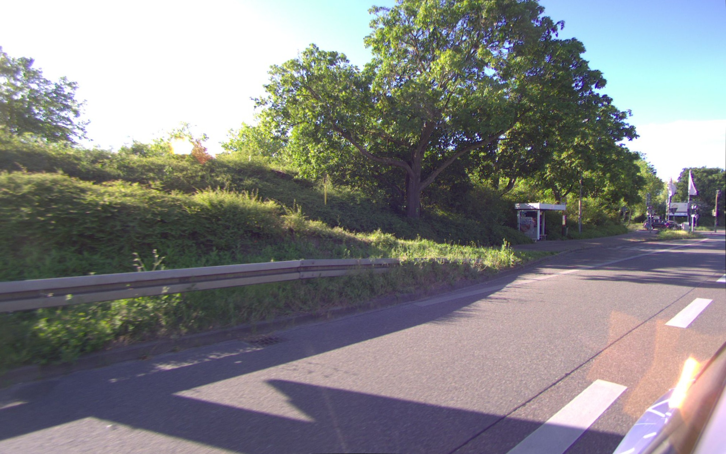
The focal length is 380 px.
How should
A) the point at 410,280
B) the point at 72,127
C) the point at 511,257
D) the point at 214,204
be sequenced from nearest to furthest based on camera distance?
the point at 214,204 < the point at 410,280 < the point at 511,257 < the point at 72,127

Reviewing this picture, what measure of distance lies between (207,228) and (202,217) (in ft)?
0.76

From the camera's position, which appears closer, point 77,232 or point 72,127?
point 77,232

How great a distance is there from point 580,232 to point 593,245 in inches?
316

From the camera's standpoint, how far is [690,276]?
10339 millimetres

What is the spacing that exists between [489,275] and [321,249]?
4676 millimetres

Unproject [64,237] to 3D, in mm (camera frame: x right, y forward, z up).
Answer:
(-4750, 6063, -230)

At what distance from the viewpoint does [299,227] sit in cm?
884

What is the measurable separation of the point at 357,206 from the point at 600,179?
28762 mm

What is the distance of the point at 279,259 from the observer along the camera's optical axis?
7.37 m

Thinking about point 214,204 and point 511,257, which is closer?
point 214,204

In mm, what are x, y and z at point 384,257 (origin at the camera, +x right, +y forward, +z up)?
(632, 8967, -810)

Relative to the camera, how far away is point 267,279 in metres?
5.87

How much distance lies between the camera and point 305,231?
8922 mm

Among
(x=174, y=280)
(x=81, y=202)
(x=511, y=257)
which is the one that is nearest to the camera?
(x=174, y=280)

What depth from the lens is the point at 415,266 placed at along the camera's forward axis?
823 centimetres

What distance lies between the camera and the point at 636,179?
43.8 metres

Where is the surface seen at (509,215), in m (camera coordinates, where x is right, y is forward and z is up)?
(9.76, 24.24, 0.47)

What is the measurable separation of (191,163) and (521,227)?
816 inches

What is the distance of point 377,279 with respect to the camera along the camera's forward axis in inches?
285

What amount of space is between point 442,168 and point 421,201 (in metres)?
3.04

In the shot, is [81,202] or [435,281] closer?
[81,202]

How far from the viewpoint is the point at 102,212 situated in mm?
6217
